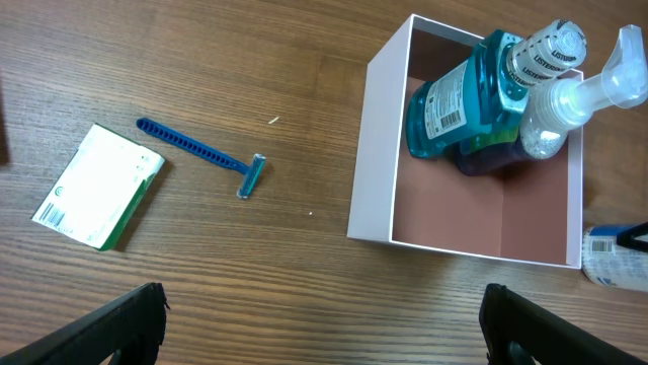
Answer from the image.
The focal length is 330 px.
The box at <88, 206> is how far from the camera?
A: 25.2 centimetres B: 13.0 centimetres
A

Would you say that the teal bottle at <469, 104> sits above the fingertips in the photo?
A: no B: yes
B

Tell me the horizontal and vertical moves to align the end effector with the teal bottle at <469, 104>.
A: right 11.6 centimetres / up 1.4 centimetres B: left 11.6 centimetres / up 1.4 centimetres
A

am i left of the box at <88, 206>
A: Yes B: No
B

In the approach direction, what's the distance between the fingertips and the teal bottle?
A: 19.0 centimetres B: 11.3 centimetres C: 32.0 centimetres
A

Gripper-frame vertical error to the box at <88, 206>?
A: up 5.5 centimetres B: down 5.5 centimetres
B

